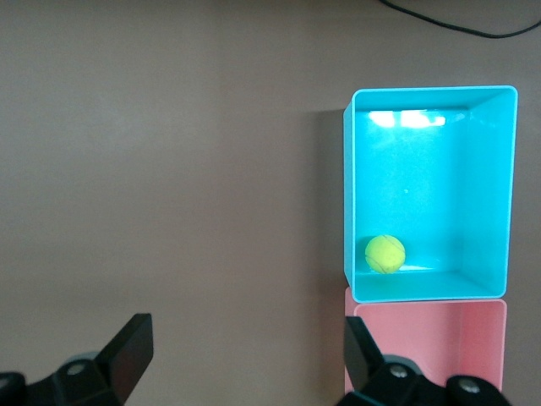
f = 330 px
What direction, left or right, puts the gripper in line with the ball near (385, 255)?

Right

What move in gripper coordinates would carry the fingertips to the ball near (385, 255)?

Right by 20.0 cm, down by 6.7 cm and forward by 36.9 cm

